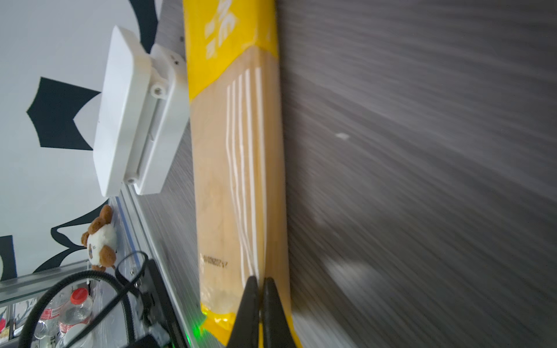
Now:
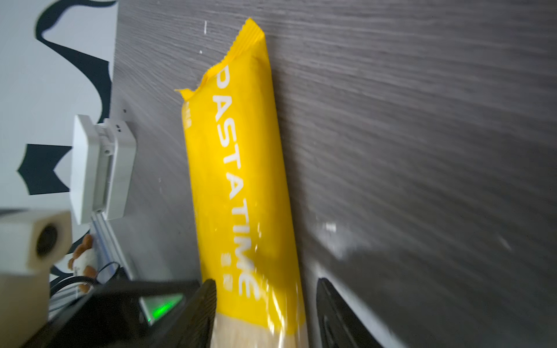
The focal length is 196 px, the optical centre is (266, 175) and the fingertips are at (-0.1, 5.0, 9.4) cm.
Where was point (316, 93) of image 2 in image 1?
out of view
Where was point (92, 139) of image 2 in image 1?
[141, 62]
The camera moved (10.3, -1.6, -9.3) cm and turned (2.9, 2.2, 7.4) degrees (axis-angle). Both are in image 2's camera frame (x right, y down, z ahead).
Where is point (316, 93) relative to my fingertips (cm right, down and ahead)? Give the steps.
Match in image 1: out of view, so can't triangulate
Depth by eye: about 10.7 cm
Right of the camera: about 2.8 cm
Down from the camera: about -4.2 cm
Offset = (right, down, depth) - fingertips = (2.8, -4.2, 10.7) - (-0.1, 5.0, 9.4) = (2.9, -9.2, 1.3) cm
If I closed now, would that point be between the fingertips? no
